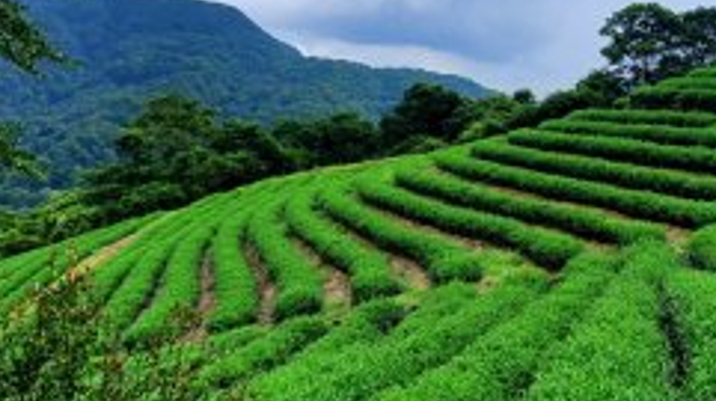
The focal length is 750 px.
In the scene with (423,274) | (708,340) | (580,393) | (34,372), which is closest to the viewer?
(34,372)

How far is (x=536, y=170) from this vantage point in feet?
104

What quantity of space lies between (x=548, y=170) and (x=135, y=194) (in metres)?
39.6

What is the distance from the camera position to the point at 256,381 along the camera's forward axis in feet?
51.9

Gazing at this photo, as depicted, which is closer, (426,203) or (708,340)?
(708,340)

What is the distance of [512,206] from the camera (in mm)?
27529

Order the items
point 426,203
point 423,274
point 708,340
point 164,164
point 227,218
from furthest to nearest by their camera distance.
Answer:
1. point 164,164
2. point 227,218
3. point 426,203
4. point 423,274
5. point 708,340

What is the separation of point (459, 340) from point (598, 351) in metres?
4.40

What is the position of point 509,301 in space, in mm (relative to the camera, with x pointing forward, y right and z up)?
(17895, 3744, -2406)

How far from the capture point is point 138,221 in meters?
54.5

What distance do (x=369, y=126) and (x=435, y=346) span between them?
57.7 m

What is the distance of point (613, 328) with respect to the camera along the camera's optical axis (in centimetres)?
1311

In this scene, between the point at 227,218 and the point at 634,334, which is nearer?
the point at 634,334

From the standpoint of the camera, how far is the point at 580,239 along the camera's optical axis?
77.6 ft

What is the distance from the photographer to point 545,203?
87.4 ft

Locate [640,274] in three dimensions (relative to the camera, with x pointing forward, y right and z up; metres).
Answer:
(17.30, 6.85, -1.81)

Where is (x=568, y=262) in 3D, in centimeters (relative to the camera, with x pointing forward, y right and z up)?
(2115, 620, -181)

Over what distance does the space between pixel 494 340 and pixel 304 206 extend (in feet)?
82.2

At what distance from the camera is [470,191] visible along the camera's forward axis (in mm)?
30542

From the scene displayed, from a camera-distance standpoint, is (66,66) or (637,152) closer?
(66,66)

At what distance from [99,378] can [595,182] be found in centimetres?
2364

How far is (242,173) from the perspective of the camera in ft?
212

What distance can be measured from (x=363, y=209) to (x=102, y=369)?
26.9m
